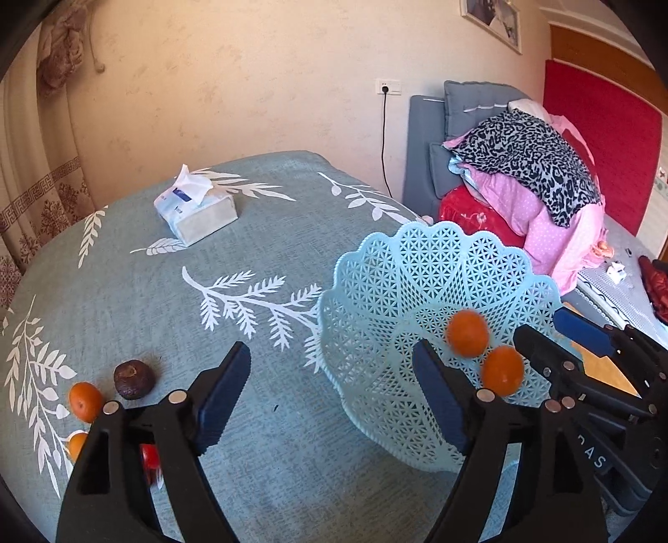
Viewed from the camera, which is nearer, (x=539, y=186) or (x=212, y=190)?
(x=212, y=190)

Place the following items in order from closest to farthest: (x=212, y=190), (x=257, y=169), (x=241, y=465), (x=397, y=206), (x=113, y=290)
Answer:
(x=241, y=465) → (x=113, y=290) → (x=212, y=190) → (x=397, y=206) → (x=257, y=169)

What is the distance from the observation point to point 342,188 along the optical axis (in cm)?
41.9

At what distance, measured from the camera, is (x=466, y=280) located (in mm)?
229

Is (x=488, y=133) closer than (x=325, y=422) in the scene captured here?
No

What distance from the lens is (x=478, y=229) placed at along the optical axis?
113.5 cm

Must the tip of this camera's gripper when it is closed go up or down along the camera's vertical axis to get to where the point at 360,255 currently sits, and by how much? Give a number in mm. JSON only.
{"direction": "up", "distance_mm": 52}

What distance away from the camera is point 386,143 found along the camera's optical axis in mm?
1317

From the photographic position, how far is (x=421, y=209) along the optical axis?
4.919 feet

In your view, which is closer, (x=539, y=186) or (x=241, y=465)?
(x=241, y=465)

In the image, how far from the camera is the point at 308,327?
22.3 cm

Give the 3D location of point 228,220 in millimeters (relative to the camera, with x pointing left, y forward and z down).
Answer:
(146, 339, -78)

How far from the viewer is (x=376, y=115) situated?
1179 millimetres

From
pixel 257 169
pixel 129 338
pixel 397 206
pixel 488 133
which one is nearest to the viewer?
pixel 129 338

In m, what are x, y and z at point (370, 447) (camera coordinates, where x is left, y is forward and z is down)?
(-0.027, 0.146, 0.118)

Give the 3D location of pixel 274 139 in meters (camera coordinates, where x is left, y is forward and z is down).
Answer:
(0.254, 1.027, -0.617)

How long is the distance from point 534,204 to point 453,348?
108.3 cm

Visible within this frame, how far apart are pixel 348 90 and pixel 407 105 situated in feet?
1.357

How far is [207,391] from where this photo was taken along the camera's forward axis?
7.2cm

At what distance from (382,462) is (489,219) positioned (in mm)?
1298

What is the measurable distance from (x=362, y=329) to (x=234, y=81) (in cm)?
110.4

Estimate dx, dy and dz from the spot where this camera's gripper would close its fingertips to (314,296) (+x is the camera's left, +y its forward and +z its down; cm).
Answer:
(1.6, 11.9, -1.5)

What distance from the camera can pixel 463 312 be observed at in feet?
0.617

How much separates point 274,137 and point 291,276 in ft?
3.288

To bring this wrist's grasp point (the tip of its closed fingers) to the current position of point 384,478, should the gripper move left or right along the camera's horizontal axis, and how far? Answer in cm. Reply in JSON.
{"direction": "right", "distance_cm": 3.5}

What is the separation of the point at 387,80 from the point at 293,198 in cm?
120.3

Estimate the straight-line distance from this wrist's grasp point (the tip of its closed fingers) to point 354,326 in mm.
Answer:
64
